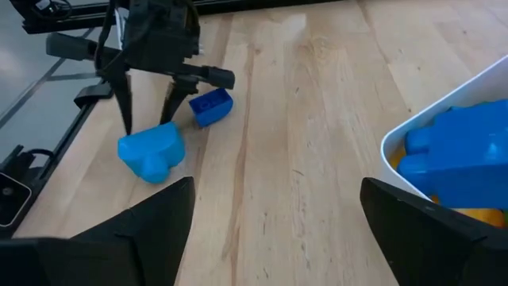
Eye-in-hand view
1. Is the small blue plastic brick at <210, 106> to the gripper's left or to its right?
Left
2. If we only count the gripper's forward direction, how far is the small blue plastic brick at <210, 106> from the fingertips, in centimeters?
21.1 cm
